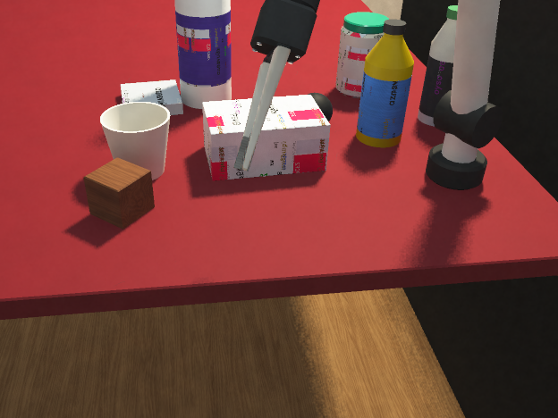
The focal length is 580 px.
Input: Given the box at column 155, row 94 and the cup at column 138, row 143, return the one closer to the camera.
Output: The cup
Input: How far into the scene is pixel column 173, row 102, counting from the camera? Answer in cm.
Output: 93.9cm
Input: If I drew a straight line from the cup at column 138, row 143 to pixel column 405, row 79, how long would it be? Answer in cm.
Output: 38.3cm
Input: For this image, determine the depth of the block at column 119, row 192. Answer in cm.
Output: 66.5cm
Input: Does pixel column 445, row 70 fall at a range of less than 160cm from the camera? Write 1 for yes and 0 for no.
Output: 1
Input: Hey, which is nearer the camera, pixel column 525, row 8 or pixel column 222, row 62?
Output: Pixel column 222, row 62
